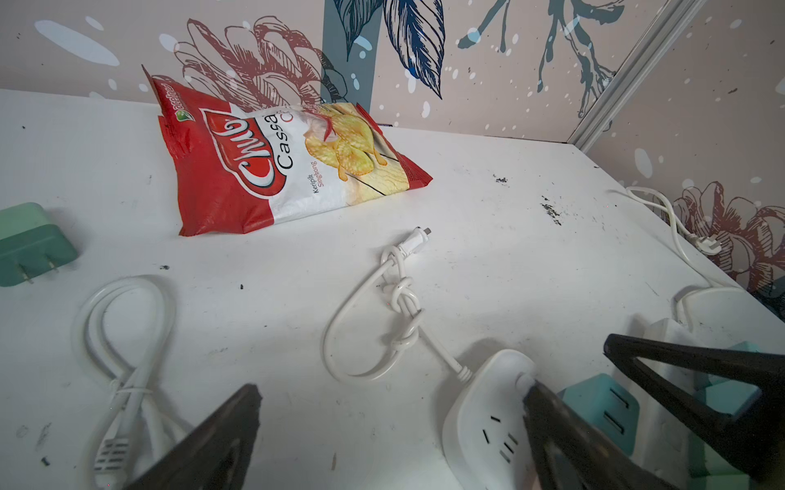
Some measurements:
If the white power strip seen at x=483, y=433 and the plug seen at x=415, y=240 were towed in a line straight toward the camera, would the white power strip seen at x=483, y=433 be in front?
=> yes
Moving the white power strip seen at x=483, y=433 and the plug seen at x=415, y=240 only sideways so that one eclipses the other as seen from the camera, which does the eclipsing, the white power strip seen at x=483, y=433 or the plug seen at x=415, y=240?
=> the white power strip
